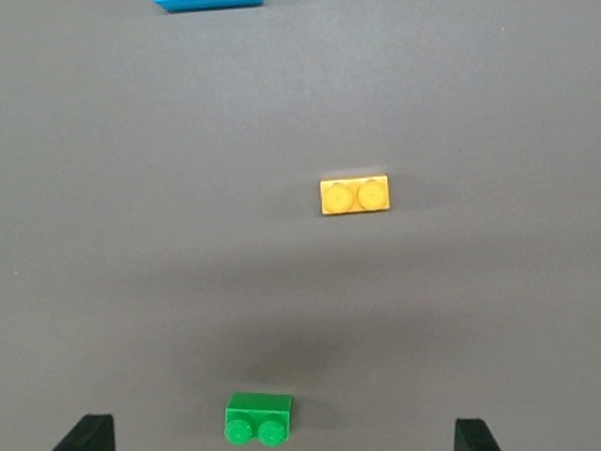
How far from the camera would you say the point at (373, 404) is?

approximately 600 millimetres

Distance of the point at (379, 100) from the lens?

approximately 550 millimetres

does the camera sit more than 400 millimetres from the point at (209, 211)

yes

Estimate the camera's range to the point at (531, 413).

approximately 595 millimetres

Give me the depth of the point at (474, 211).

approximately 564 millimetres

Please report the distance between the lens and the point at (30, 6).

approximately 548 millimetres

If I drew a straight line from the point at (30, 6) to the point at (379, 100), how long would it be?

approximately 343 millimetres

